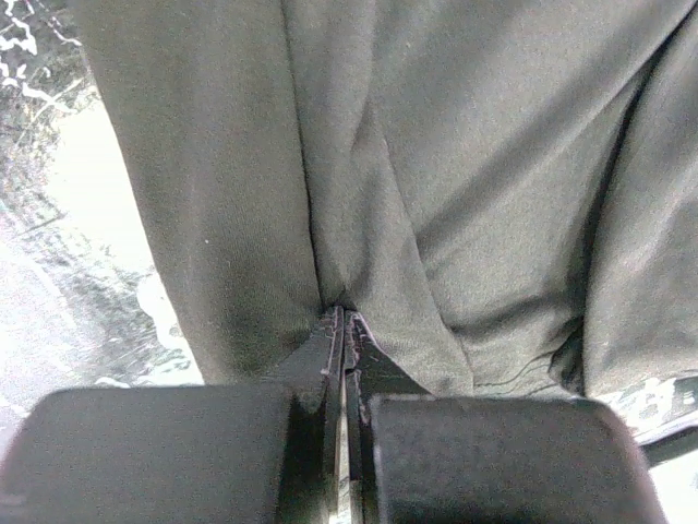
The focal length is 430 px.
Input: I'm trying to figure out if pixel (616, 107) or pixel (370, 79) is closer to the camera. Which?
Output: Pixel (370, 79).
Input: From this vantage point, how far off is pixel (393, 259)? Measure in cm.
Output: 14 cm.
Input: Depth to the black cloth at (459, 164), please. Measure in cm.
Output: 13 cm.
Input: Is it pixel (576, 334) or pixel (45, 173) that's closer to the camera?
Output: Pixel (45, 173).
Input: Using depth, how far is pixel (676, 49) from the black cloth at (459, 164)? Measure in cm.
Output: 7 cm.
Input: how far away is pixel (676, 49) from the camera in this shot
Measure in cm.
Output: 12 cm.
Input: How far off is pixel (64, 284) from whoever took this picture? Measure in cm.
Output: 12 cm.
